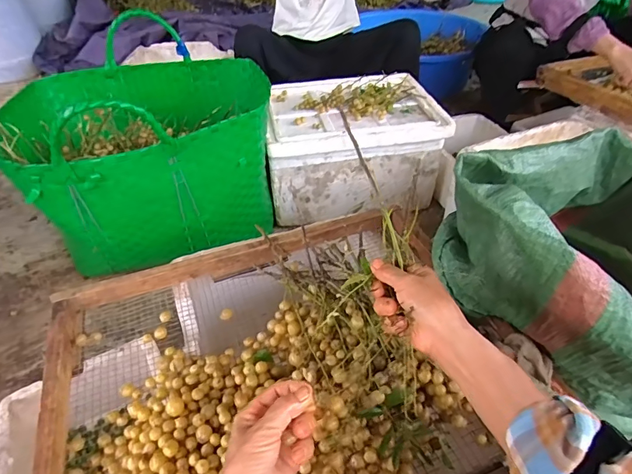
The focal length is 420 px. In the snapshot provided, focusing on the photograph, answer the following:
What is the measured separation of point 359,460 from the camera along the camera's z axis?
17.85 inches

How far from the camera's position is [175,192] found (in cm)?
89.9

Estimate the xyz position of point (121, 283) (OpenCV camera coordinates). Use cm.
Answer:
(-29.9, 7.2, 65.3)

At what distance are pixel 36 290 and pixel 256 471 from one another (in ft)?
3.324

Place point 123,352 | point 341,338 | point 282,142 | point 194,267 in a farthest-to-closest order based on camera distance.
1. point 282,142
2. point 123,352
3. point 194,267
4. point 341,338

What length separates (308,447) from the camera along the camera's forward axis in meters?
0.373

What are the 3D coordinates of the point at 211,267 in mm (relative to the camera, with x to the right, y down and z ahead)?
(-168, 48, 680)

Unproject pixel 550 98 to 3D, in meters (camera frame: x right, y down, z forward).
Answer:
(0.912, -0.538, 1.650)

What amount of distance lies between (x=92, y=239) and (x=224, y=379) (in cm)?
57.4

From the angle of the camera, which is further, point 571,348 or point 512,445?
point 571,348

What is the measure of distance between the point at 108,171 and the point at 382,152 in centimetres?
66.5

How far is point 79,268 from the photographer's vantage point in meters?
1.075

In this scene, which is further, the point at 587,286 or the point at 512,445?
the point at 587,286

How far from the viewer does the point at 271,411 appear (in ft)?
1.197

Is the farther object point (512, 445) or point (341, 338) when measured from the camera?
point (341, 338)

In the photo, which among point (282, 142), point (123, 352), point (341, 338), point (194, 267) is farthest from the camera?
point (282, 142)

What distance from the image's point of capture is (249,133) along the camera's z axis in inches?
36.28

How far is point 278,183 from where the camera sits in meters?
1.139

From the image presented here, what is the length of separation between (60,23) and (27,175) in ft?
5.935

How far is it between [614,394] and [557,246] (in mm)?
230

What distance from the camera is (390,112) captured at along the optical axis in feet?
3.785

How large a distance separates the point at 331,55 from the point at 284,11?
0.246 metres

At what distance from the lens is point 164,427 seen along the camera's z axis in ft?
1.585
